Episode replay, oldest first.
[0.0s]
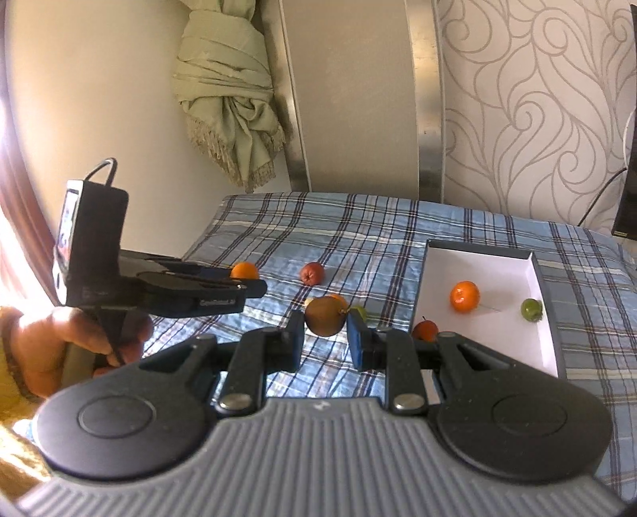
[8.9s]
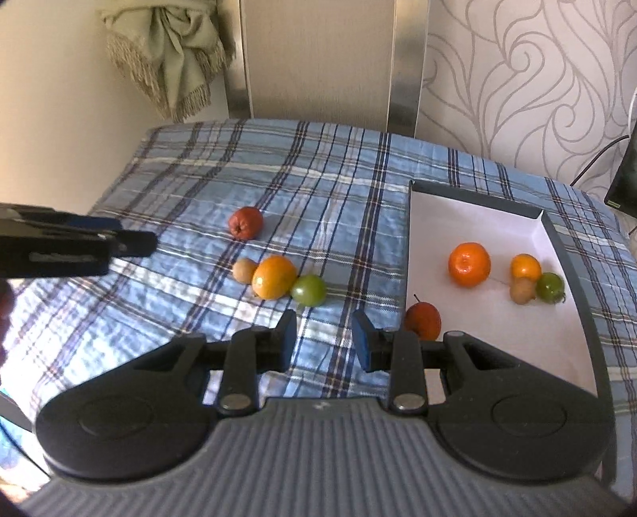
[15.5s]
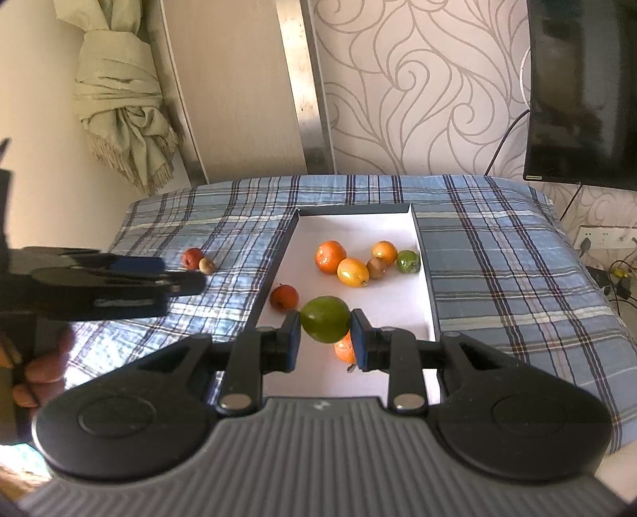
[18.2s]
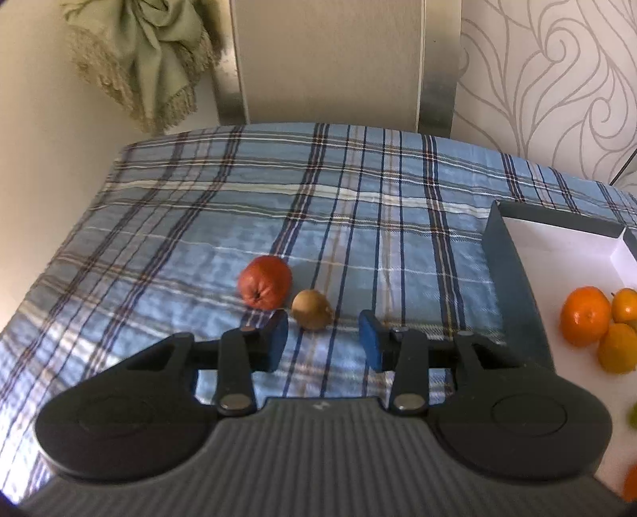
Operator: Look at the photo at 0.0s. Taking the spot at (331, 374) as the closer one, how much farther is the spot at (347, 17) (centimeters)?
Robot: The spot at (347, 17) is farther by 19.4 centimetres.
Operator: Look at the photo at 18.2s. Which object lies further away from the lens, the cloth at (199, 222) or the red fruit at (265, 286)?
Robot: The cloth, by depth.
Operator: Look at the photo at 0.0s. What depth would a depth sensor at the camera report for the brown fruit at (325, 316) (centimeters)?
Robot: About 12.9 centimetres from the camera.
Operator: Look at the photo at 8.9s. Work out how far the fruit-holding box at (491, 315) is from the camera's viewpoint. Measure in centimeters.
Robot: I'd say 22.0 centimetres.
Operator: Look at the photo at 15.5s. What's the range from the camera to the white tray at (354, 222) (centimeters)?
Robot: 43.2 centimetres from the camera.
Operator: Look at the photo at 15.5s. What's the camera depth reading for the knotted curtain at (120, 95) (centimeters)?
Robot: Close to 49.2 centimetres.
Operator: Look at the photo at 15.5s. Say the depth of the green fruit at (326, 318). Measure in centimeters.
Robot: I'd estimate 13.3 centimetres.
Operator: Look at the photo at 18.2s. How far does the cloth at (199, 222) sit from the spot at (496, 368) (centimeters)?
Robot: About 26.0 centimetres apart.
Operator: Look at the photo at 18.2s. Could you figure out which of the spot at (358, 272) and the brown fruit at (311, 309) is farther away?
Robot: Looks like the spot at (358, 272).
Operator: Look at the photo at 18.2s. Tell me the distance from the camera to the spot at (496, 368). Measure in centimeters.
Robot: Its depth is about 6.6 centimetres.
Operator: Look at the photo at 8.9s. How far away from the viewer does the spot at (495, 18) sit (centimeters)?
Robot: I'd estimate 34.0 centimetres.
